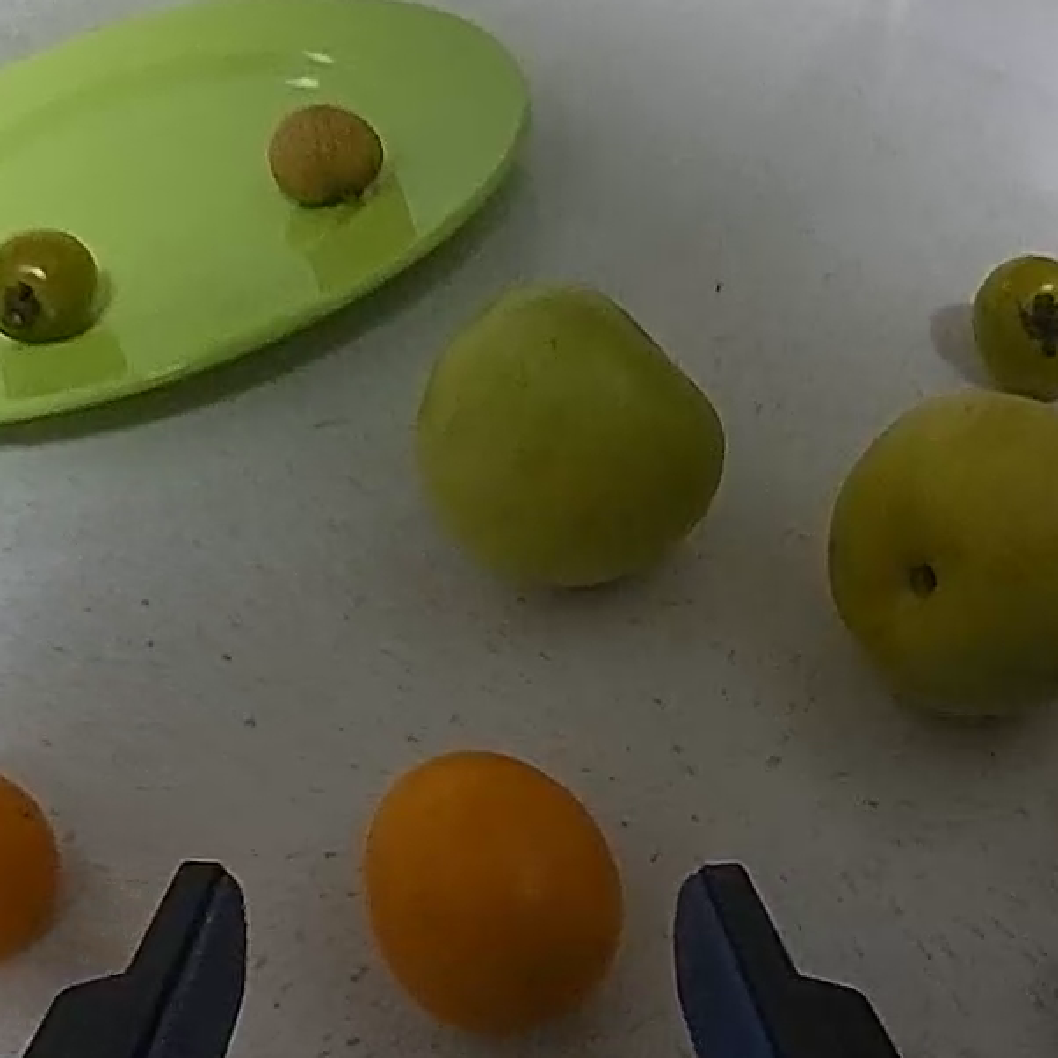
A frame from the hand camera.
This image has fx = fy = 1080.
[request] Hooking the green plate near (123,137) and towing it rightward across the picture would take it which way, toward the centre or away from the centre? Format: JSON
[reply] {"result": "toward the centre"}
[request] If the photo were a map with north at the top, would the brown fruit near (318,153) be north of the green fruit near (563,447)? Format: JSON
[reply] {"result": "yes"}
[request] Which half of the photo, right or left, would you crop off to keep the brown fruit near (318,153)? Format: JSON
[reply] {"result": "right"}
[request] Suppose wrapping paper unrolled sideways across the frame reached the green fruit near (563,447) first and the brown fruit near (318,153) second. Which edge, right or left, did it start at? Format: JSON
[reply] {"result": "right"}
[request] If the rule is 'grab the green fruit near (563,447) unless it is farther from the camera than the brown fruit near (318,153)', should the green fruit near (563,447) be grabbed? Format: JSON
[reply] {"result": "yes"}
